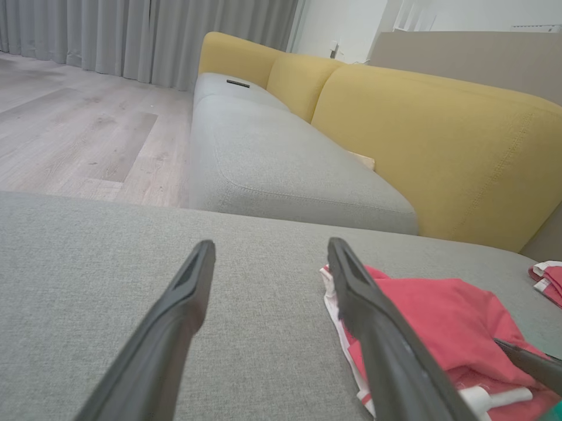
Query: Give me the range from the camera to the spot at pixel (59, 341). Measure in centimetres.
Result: I'd say 17.1 centimeters.
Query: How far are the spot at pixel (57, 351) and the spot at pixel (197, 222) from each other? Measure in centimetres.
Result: About 20.5 centimeters, straight-line.
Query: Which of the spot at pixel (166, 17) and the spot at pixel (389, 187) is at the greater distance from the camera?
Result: The spot at pixel (166, 17), by depth.
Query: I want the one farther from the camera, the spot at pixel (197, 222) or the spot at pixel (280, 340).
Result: I think the spot at pixel (197, 222).
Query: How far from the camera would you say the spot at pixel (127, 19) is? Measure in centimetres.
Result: It's 291.7 centimeters away.
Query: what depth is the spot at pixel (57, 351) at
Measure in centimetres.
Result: The spot at pixel (57, 351) sits about 16.5 centimeters away.
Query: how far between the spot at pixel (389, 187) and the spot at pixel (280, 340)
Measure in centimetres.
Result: Looks like 69.4 centimeters.
